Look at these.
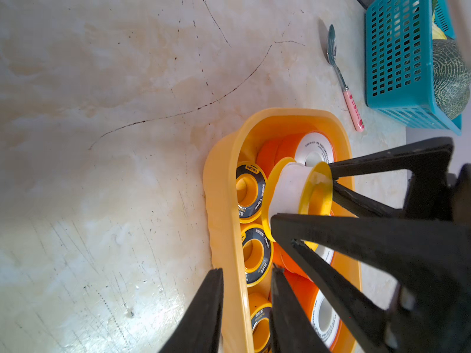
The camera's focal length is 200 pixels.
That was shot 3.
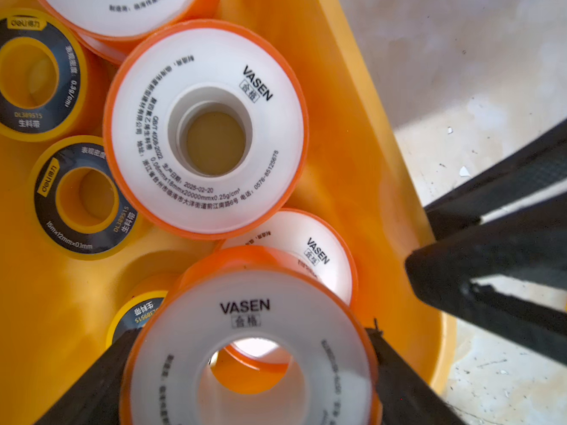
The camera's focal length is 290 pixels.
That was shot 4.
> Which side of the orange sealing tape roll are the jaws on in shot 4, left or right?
right
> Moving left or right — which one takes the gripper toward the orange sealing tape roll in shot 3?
right
